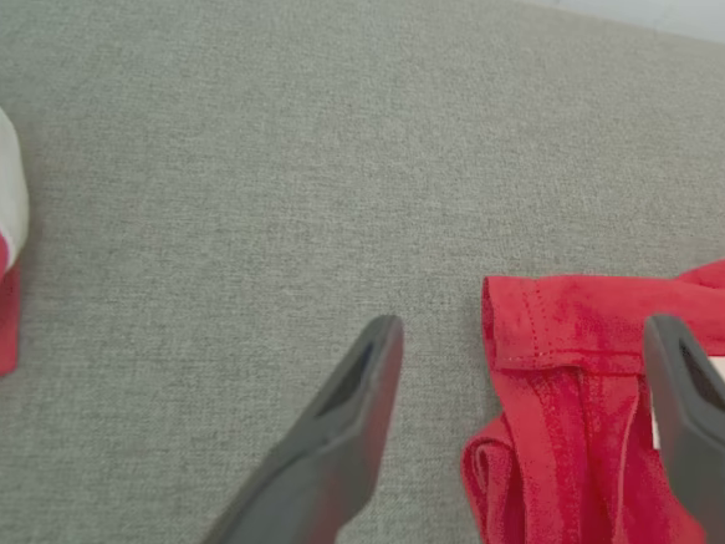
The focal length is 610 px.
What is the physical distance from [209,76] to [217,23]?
42mm

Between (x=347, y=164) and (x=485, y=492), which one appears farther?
(x=347, y=164)

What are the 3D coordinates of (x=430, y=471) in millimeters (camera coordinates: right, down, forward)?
(20, 58, 178)

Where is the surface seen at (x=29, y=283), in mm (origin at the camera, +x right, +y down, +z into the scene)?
(-97, 3, 208)

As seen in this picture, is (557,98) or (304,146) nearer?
(304,146)

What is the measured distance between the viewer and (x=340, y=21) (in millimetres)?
306

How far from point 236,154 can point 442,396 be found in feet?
0.39

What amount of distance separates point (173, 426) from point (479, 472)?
0.282ft

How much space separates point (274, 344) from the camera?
0.20m

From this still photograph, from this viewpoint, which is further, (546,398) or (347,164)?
(347,164)

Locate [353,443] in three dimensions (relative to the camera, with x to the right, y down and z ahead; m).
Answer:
(-0.001, 0.022, 0.082)

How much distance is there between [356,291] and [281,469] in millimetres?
133

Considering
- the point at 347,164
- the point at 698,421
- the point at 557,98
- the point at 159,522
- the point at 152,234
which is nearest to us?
the point at 698,421

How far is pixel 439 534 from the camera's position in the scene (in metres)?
0.17

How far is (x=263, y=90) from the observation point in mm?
267

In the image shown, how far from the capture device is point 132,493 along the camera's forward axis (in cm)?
17.5

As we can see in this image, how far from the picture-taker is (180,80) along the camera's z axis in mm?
267

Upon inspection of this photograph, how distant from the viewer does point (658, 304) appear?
18.1 cm

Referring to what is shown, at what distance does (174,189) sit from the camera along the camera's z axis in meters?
0.23

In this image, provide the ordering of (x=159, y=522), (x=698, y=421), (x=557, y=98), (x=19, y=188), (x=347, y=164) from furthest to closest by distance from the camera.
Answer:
(x=557, y=98) > (x=347, y=164) > (x=19, y=188) > (x=159, y=522) > (x=698, y=421)

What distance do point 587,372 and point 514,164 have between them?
10.7cm

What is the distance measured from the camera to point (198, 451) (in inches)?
7.10

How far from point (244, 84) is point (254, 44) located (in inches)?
1.20
